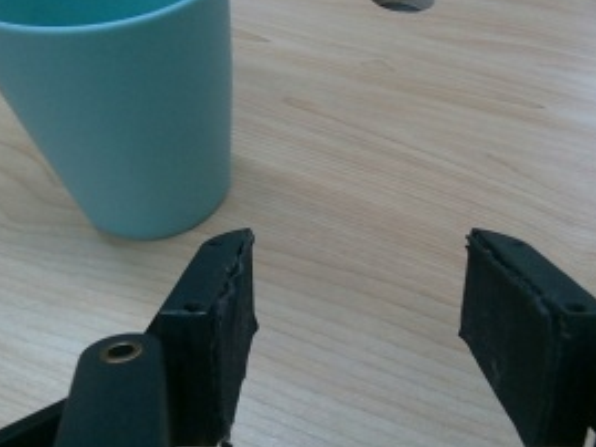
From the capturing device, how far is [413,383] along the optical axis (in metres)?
0.171

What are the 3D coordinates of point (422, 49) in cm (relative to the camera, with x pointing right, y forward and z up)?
(8.2, 31.5, 11.4)

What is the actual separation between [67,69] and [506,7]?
0.332 meters

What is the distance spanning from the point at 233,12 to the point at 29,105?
22.2 centimetres

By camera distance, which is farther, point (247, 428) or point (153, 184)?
point (153, 184)

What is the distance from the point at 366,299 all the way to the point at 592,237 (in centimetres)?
11.3

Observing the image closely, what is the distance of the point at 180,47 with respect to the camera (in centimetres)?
14.8

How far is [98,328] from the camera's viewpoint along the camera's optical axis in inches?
7.24

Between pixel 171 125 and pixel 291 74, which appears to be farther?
pixel 291 74

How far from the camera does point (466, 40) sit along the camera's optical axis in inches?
12.76

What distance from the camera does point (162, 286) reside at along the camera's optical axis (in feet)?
0.643

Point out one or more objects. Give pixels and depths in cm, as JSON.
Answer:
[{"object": "cup", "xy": [98, 91], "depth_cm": 14.7}]

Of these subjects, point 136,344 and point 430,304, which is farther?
point 430,304

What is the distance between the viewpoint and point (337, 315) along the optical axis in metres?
0.189

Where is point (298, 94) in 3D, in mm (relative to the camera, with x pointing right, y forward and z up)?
(0, 281, 75)

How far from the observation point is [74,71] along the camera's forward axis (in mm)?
140

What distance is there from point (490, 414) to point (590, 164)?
155 mm

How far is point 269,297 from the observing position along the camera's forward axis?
19.4cm
